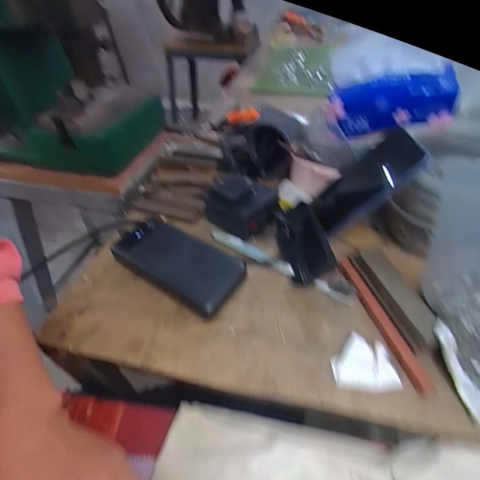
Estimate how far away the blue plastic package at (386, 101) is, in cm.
35.3
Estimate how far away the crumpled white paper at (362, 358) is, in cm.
25.5
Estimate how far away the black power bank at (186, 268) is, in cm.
32.8
